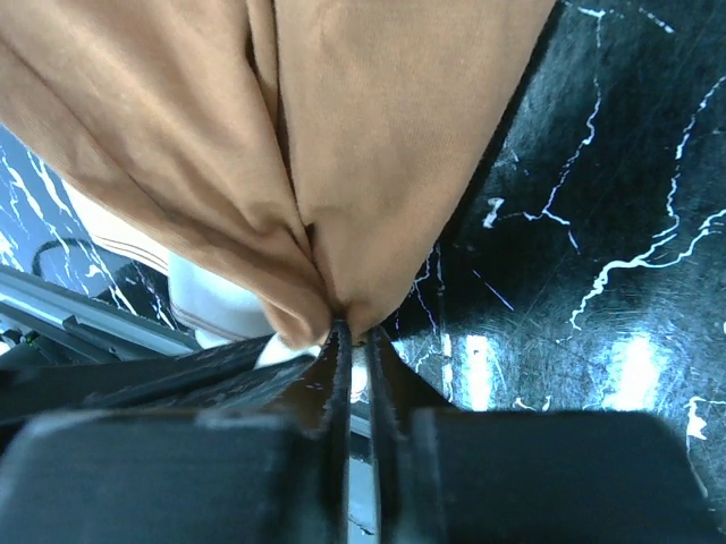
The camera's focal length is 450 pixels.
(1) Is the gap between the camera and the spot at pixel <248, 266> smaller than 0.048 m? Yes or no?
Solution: no
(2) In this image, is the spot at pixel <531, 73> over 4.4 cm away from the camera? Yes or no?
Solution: yes
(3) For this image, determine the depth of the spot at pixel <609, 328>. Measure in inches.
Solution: ~4.1 in
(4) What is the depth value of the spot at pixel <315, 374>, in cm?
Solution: ~10.0 cm
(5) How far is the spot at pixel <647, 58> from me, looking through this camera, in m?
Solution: ~0.074 m
